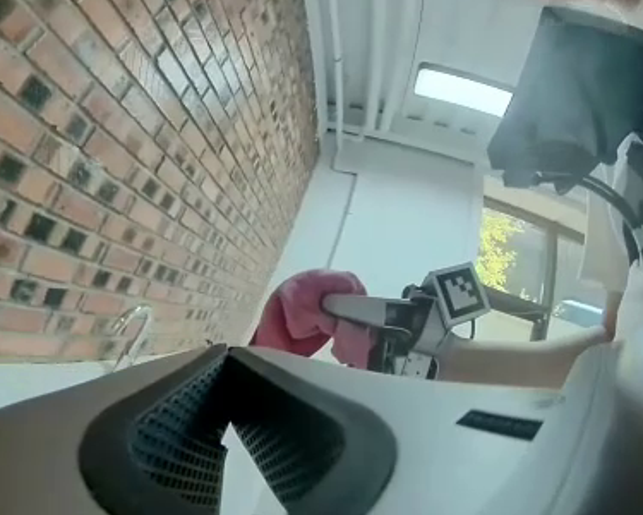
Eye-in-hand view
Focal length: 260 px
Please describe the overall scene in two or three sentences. The photo shows an indoor space with a brick-patterned wall on the left, a white ceiling with pipes and a light, and a window on the right. A gripper with dark, ridged fingers fills the lower foreground. Beyond it, a device bearing a black-and-white square marker is beside a pink cloth, and a person's arm is visible at the right.
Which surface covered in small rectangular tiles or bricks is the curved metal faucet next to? The reddish-brown brick-patterned wall
The cloth seen at (292, 313) to the spot at (383, 14), how far, in mm? Number only. 1603
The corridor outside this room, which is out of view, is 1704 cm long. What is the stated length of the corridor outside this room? 1704 cm
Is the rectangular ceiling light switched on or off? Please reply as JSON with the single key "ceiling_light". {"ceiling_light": "on"}
